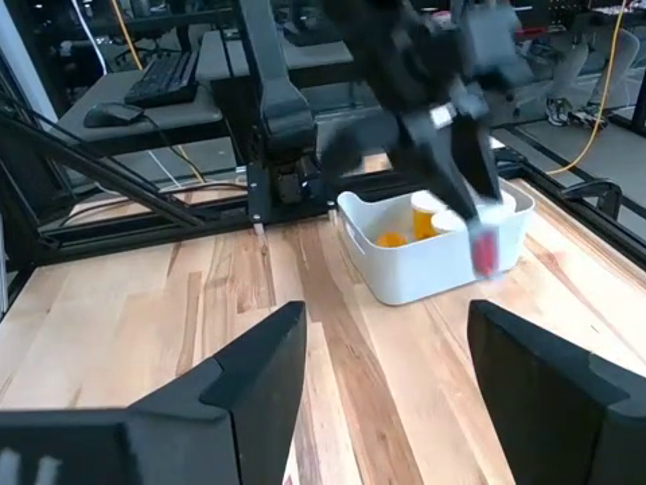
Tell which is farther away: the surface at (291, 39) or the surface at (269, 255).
surface at (291, 39)
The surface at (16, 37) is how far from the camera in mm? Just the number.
2823
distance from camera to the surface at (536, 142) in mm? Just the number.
2808
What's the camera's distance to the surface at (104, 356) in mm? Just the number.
453
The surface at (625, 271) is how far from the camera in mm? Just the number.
457
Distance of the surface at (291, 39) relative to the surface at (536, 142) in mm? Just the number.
2316
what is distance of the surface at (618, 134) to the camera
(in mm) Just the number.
2788
